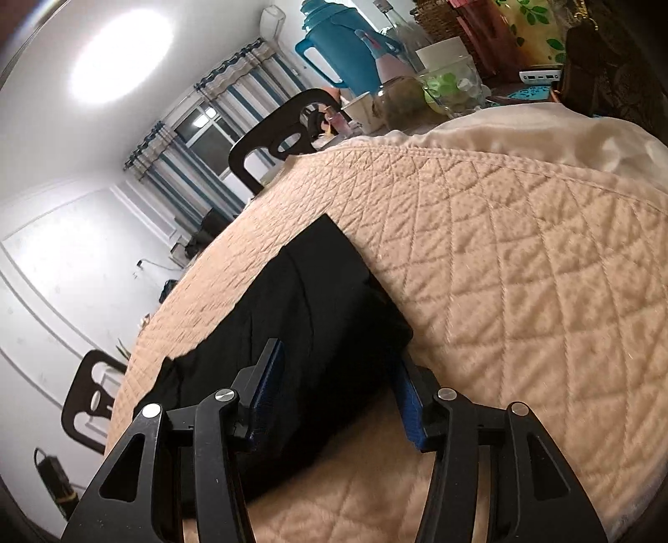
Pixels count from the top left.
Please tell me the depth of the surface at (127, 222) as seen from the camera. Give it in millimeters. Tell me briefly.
The surface at (127, 222) is at a depth of 2588 millimeters.

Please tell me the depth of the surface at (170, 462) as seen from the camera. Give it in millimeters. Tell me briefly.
The surface at (170, 462) is at a depth of 51 millimeters.

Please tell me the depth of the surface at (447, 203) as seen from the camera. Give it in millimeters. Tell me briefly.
The surface at (447, 203) is at a depth of 174 millimeters.

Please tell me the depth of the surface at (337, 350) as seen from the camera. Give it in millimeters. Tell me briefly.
The surface at (337, 350) is at a depth of 119 millimeters.

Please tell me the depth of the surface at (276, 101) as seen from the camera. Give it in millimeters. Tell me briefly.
The surface at (276, 101) is at a depth of 3510 millimeters.

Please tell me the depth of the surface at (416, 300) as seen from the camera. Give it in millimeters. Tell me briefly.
The surface at (416, 300) is at a depth of 143 millimeters.

